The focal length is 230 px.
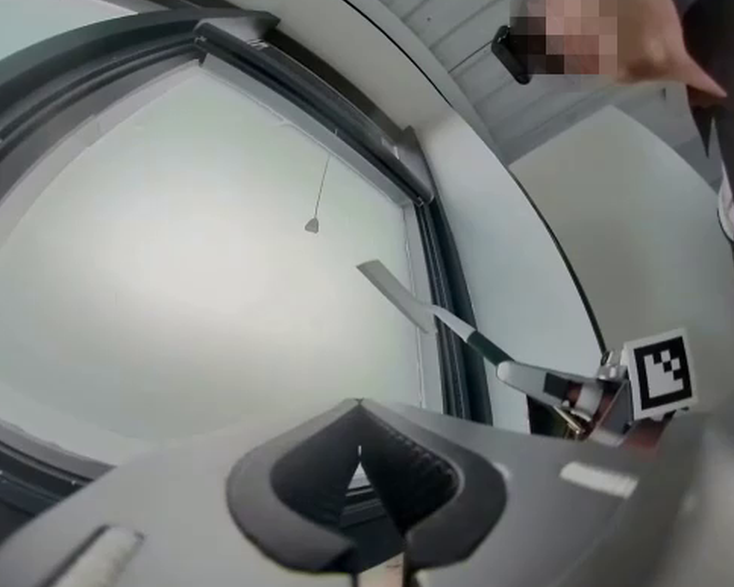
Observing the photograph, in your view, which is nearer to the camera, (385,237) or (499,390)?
(499,390)

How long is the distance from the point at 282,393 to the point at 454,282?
0.47 metres

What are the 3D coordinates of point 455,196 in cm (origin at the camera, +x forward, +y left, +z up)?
(71.8, -30.2, 32.8)

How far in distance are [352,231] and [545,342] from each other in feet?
1.55

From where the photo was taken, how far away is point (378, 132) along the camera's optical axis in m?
1.04

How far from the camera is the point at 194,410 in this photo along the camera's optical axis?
0.18 meters

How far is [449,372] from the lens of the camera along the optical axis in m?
0.45

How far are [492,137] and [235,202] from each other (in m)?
1.82

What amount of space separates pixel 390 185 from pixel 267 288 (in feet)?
1.77

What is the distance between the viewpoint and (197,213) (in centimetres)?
26.1

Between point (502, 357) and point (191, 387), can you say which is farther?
point (502, 357)

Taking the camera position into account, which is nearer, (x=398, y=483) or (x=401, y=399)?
(x=398, y=483)

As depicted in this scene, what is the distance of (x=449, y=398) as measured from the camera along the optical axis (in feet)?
1.38

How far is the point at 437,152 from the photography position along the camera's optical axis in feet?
2.87

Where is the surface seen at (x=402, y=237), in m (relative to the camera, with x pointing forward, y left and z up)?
(0.677, -0.108, 0.169)

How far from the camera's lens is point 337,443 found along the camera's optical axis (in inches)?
3.36

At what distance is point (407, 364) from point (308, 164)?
50.0 centimetres

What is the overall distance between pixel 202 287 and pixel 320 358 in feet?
0.60

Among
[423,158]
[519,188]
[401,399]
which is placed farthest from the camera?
[423,158]

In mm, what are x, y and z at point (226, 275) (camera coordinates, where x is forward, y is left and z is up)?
(265, 179, 23)

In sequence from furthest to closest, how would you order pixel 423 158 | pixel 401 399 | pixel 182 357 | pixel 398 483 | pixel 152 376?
pixel 423 158
pixel 401 399
pixel 182 357
pixel 152 376
pixel 398 483

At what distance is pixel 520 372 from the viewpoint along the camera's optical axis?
194 millimetres

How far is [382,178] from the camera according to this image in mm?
648
